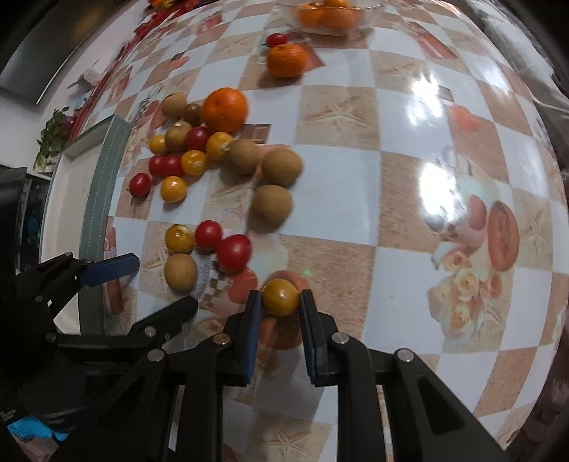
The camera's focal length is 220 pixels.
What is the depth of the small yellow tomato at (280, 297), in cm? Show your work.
True span ~ 2.1 cm
Opposite edges: (280, 278), (280, 316)
Span in the image = 316 - 278 = 38 px
Depth = focal length * true span / span in the image = 220 * 2.1 / 38 = 12.2 cm
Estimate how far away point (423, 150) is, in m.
0.122
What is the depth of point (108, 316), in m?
0.179
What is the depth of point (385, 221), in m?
0.125
